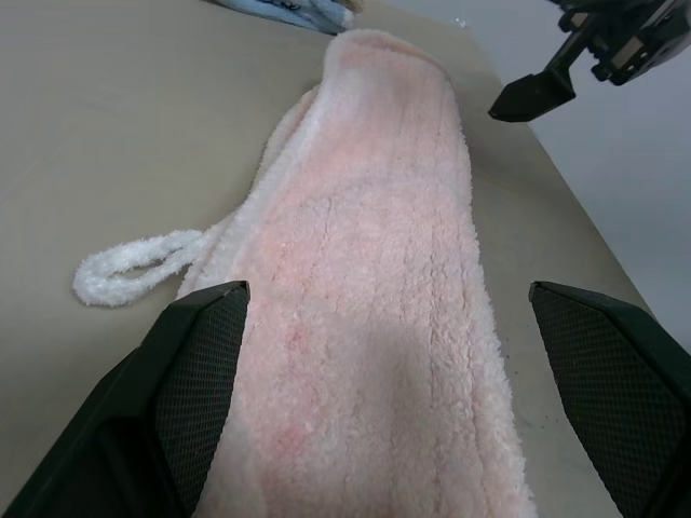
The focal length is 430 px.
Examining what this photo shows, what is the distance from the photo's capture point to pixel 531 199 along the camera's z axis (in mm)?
271

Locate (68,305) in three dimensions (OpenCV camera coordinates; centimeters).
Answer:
(-8.6, 1.4, 13.0)

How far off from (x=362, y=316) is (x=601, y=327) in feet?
0.264

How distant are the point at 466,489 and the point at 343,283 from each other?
0.239 feet

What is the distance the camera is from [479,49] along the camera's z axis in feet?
1.685

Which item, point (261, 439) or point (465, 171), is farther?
point (465, 171)

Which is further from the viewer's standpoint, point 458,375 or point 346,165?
point 346,165

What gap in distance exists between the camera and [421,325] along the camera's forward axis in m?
0.151

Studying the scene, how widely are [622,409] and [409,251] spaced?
10.7 cm

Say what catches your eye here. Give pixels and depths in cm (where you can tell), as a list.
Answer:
- beige tabletop (98, 130)
- pale pink fluffy terry towel (378, 271): 15.9 cm

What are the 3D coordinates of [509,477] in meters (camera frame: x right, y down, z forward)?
(0.045, 0.061, 0.118)

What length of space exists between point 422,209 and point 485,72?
1.107 ft

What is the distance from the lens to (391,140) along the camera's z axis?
22.7 cm

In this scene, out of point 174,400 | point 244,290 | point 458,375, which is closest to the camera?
point 174,400

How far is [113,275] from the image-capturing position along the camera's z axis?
0.463 feet

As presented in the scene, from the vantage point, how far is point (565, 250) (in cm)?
23.6

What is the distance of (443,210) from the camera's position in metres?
0.192

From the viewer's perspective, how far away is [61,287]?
134mm
